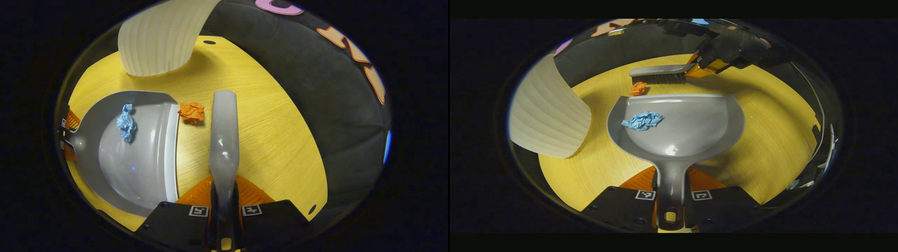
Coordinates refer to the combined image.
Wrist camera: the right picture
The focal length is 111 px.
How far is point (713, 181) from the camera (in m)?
0.10
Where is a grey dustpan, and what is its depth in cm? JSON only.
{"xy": [681, 129], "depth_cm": 18.3}
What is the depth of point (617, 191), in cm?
6.7
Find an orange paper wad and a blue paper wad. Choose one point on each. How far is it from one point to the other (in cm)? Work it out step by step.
Orange paper wad: at (638, 88), depth ≈ 22.9 cm
Blue paper wad: at (641, 120), depth ≈ 18.3 cm
Difference across the image ≈ 9.1 cm
Depth difference = 22.9 - 18.3 = 4.6 cm
Total distance = √(difference across the image² + depth difference²) = √(9.1² + 4.6²) = 10.2 cm
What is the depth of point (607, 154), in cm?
17.1
